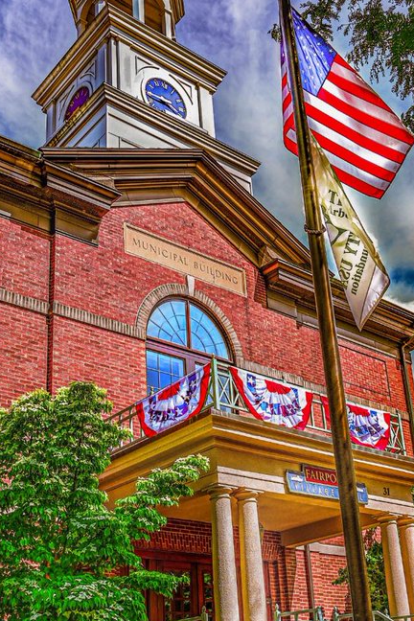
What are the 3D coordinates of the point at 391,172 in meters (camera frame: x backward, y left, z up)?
(-6.91, -1.63, 1.19)

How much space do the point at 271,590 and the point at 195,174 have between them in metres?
8.95

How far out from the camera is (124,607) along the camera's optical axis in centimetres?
730

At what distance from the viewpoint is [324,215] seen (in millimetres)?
6391

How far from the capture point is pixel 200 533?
1305cm

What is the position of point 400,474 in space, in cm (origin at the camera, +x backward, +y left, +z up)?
(-1255, -326, -277)

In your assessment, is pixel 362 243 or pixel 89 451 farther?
pixel 89 451

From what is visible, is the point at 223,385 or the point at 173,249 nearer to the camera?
the point at 223,385

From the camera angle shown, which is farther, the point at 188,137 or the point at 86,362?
the point at 188,137

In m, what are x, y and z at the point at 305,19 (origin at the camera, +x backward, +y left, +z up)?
(-7.42, -0.91, 2.67)

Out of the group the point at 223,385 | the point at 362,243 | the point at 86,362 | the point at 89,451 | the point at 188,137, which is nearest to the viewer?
the point at 362,243

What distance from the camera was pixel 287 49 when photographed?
6.94 meters

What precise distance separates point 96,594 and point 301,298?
11941mm

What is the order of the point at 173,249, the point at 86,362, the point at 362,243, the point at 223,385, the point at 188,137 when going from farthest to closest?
the point at 188,137 > the point at 173,249 > the point at 86,362 > the point at 223,385 > the point at 362,243

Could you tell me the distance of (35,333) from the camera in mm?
12799

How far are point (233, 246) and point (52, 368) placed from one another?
20.0 ft

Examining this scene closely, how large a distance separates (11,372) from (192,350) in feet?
13.5

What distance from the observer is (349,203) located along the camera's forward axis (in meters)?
6.64

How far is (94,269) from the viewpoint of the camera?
556 inches

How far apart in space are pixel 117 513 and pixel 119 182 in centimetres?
909

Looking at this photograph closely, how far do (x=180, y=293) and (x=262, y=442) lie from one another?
5600 mm

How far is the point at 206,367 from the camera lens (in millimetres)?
11008

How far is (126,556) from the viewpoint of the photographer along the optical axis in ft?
25.4
